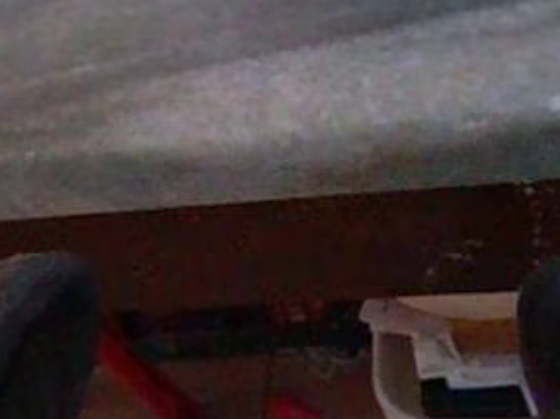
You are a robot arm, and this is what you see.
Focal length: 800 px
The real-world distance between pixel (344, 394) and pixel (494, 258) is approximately 77.9 cm.
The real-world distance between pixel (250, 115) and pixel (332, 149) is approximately 1.6 cm.
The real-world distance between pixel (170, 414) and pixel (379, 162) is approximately 77.2 cm.
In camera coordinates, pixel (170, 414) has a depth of 86.2 cm.
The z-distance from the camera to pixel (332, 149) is 13.9 cm.
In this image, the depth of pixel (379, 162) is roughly 13.9 cm.
